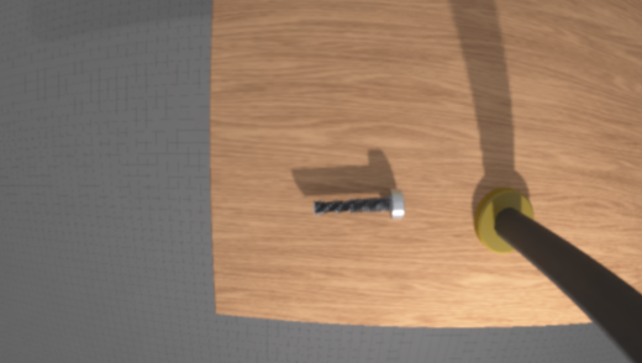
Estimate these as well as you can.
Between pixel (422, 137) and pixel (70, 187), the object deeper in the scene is pixel (70, 187).
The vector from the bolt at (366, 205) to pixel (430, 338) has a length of 50.6 inches.
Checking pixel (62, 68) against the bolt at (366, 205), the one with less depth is the bolt at (366, 205).
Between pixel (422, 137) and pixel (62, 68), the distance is 60.9 inches.
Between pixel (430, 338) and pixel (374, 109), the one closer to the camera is pixel (374, 109).
